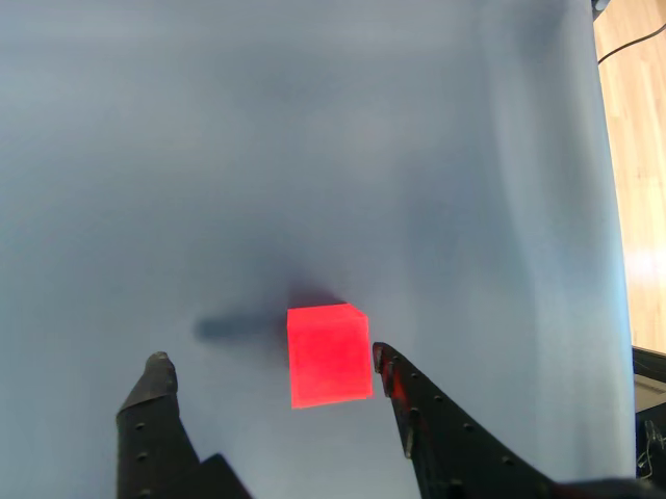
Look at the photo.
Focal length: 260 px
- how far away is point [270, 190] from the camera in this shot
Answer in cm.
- 15 cm
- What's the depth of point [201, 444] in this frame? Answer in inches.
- 6 in
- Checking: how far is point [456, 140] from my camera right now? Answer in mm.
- 164 mm
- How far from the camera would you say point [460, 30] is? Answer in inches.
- 6 in
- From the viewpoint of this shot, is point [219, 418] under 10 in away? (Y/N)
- Y
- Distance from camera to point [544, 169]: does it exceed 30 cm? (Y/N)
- N
